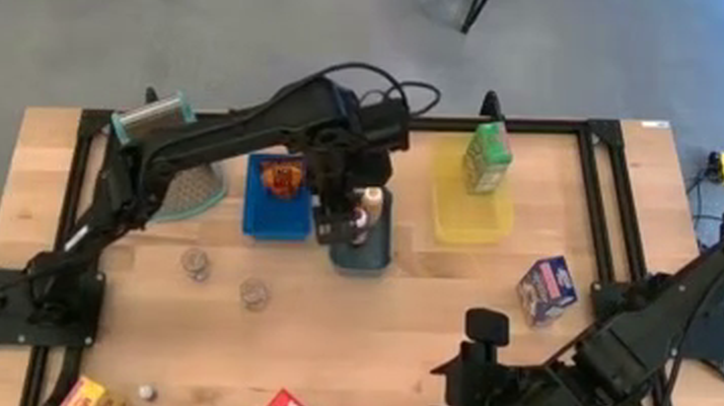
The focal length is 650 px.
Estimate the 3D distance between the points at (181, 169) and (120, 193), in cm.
8.3
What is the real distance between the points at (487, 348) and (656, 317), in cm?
19.9
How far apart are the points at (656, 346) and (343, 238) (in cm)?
38.6
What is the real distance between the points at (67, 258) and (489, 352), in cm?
55.7
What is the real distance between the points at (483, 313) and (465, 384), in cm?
10.3
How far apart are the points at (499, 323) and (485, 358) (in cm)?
4.4
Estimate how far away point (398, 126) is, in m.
0.78
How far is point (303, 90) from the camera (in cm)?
71.6
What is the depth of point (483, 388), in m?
0.69
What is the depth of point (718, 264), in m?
0.63
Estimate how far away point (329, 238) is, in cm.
84.1
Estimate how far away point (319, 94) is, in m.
0.71
